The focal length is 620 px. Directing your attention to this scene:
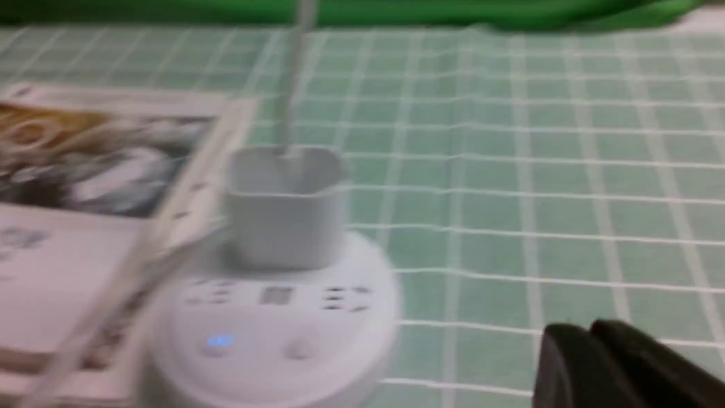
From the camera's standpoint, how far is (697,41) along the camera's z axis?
1.935 ft

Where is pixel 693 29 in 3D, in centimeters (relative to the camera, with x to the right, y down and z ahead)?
(32.0, -16.8, 60.8)

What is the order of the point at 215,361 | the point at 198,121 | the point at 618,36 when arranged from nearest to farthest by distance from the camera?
1. the point at 215,361
2. the point at 198,121
3. the point at 618,36

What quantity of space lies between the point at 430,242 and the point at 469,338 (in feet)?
0.259

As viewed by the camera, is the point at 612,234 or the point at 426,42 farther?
the point at 426,42

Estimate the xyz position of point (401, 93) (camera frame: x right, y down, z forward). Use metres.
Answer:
(0.034, -0.097, 0.546)

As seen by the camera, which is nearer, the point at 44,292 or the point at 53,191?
the point at 44,292

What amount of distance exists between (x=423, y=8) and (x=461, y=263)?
1.121 feet

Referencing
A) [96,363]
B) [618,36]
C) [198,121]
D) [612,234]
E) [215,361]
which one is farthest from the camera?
[618,36]

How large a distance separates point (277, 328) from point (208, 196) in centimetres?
15.4

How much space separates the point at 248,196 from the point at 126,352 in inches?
4.57

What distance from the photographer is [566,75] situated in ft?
1.825

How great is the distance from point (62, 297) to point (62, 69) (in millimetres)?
339

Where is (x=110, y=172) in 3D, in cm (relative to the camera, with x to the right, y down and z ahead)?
(-17.2, -2.2, 42.6)

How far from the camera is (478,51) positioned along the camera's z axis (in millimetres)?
595

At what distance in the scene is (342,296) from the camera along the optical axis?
0.341m

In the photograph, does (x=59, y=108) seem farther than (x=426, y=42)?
No

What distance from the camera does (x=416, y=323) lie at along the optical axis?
36.2cm

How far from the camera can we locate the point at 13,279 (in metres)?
0.352

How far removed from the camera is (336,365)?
1.013 feet

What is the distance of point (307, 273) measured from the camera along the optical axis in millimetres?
355

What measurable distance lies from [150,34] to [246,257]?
391 mm

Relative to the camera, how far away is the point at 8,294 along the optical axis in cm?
34.3
